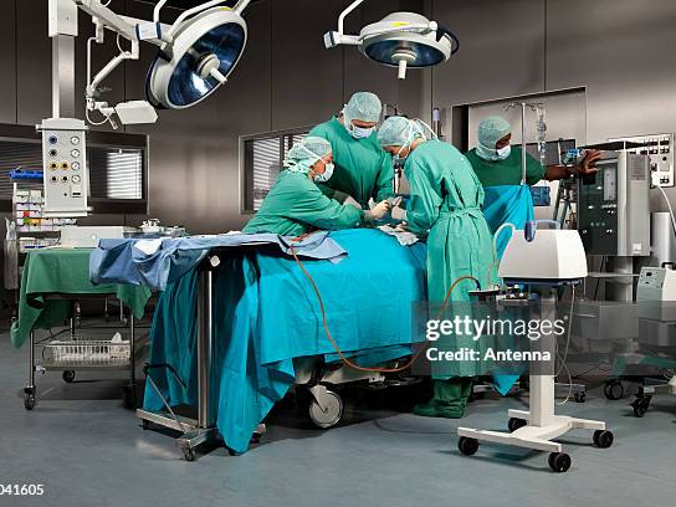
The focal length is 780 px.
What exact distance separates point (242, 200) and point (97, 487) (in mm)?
7268

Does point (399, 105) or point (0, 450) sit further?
point (399, 105)

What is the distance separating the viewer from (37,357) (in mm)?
6363

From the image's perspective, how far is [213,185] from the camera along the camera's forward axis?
10347mm

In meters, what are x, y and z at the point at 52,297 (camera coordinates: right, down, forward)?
(-1.60, 0.25, 4.39)

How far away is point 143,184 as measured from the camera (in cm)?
988

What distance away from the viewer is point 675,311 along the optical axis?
460 cm

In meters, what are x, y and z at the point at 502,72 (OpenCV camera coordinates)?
(1.50, -1.64, 7.09)

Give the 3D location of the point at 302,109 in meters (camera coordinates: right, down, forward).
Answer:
(-0.41, -1.68, 9.16)

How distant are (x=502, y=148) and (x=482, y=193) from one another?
0.76 metres

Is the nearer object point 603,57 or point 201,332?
point 201,332

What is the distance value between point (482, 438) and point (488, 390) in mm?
1626

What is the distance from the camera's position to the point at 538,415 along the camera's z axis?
3.45m

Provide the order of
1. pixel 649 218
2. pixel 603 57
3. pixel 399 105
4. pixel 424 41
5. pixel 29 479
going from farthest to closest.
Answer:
pixel 399 105, pixel 603 57, pixel 649 218, pixel 424 41, pixel 29 479

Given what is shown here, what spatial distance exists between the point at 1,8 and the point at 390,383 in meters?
6.72

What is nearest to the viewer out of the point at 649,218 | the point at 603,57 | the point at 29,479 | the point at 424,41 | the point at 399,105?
the point at 29,479

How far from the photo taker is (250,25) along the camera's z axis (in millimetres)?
9812

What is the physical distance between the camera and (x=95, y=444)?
12.3ft

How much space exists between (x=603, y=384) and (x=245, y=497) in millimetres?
3154

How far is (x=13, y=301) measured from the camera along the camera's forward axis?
28.1 feet

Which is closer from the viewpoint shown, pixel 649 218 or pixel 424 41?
pixel 424 41

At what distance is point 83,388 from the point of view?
514 cm

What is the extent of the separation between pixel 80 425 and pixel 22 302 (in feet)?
2.69
